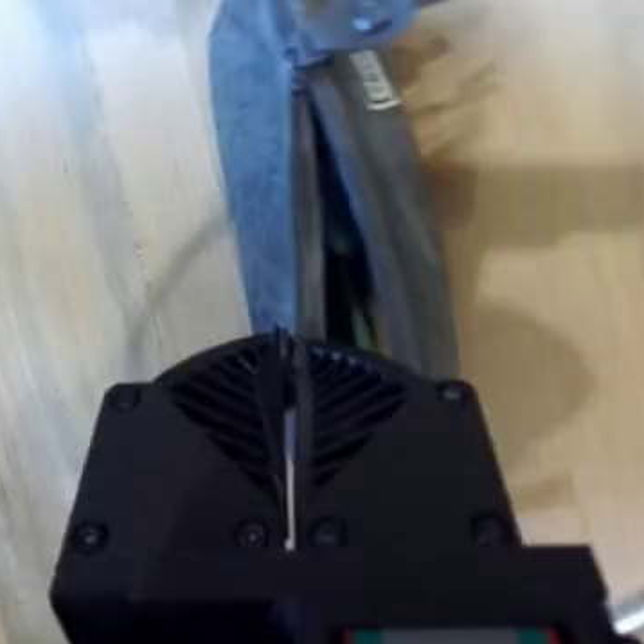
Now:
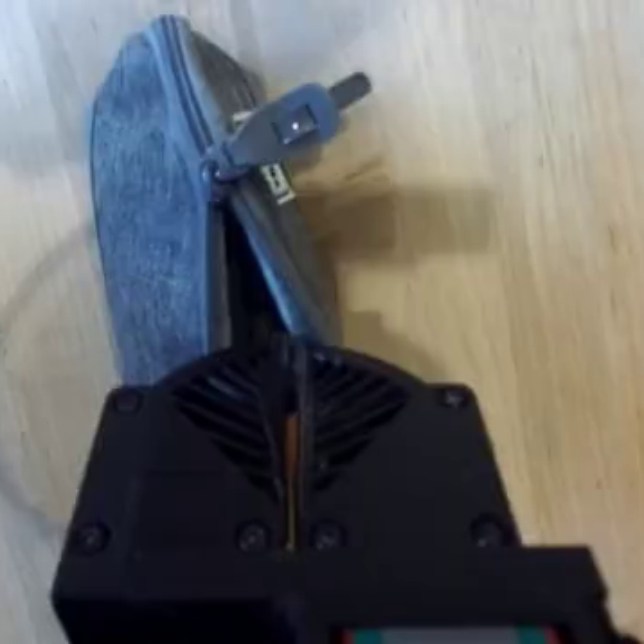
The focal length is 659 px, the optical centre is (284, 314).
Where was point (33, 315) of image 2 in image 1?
[168, 234]
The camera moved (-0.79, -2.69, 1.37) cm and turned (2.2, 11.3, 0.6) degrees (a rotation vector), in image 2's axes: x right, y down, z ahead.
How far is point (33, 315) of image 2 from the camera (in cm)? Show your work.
Same point in image 1: (168, 234)
Lens distortion: small
Corrected for the turn = (168, 234) rotated by (-2.2, -11.3, -0.6) degrees = (27, 258)
Shift in y = 258 - 315 = -57 px
Pixels from centre = 258 - 314 = -56 px
Depth = (focal length · move down - pixels from centre · move ahead) / shift = (659 · (-2.69) - (-56) · 1.37) / (-57) = (-1772.71 - (-76.72)) / (-57) = -1695.99 / (-57) = 29.8 cm
